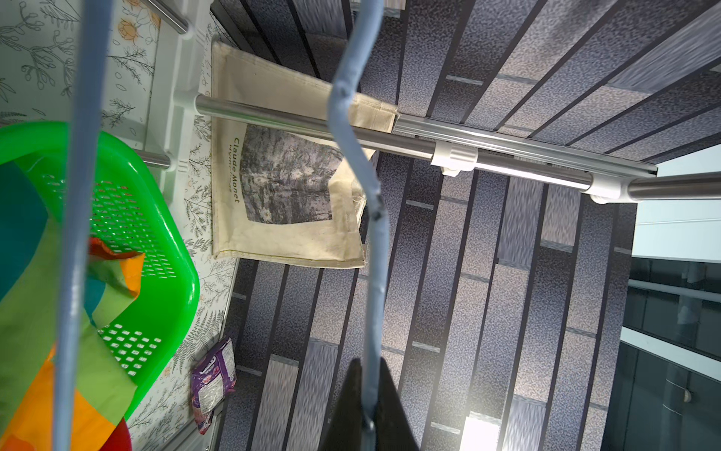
(1) The point at [132, 287] vs the point at [613, 348], which is nearer the lens? Format: JSON
Solution: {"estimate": "point at [132, 287]"}
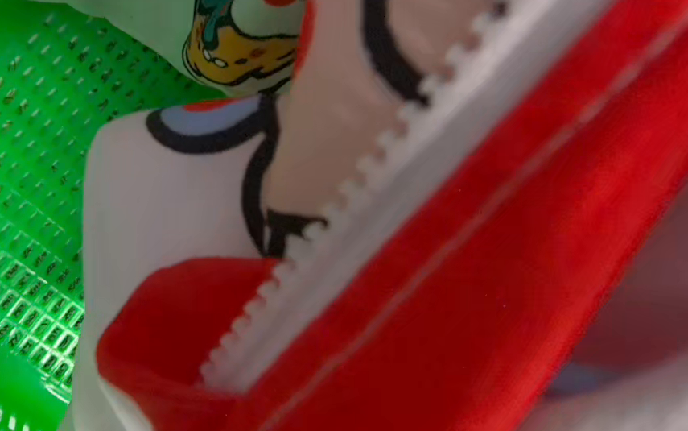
(2) The point at [153, 83] vs the point at [179, 33], which is nearer the lens? Format: JSON
Solution: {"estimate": "point at [179, 33]"}
